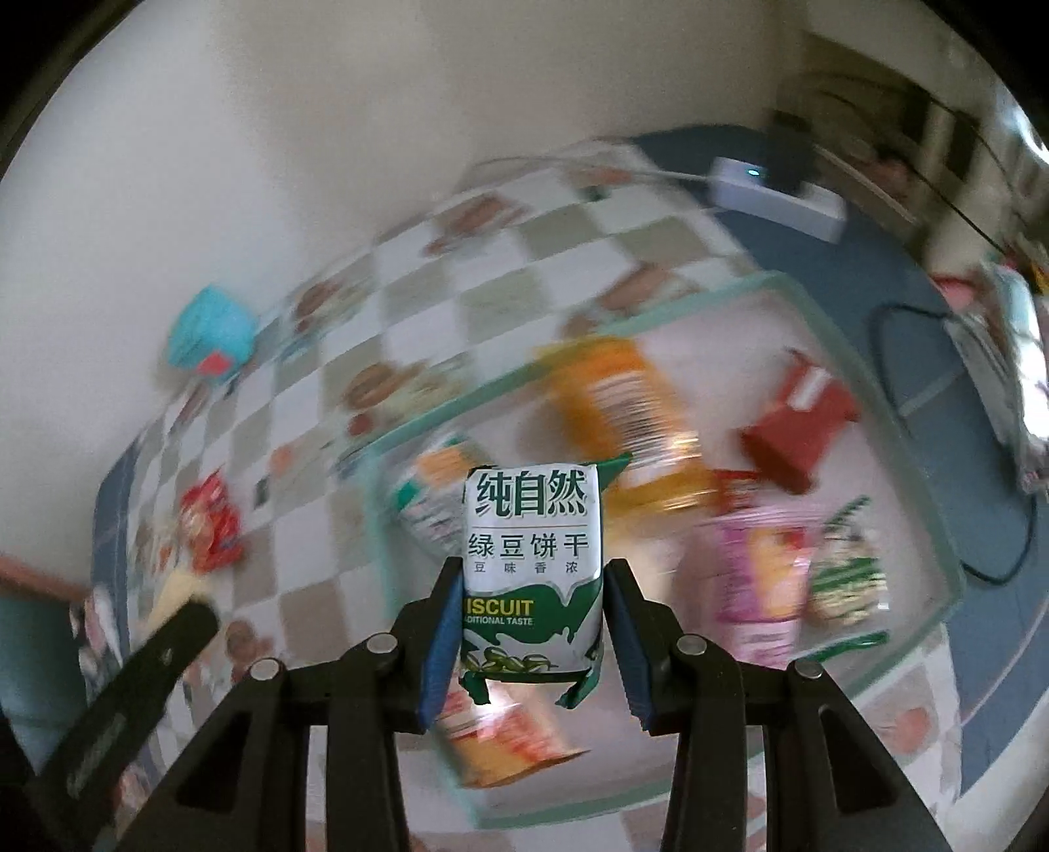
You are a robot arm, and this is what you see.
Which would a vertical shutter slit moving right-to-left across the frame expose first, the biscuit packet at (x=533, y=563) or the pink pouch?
the pink pouch
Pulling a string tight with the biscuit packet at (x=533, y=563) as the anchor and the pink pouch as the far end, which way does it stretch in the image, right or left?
right
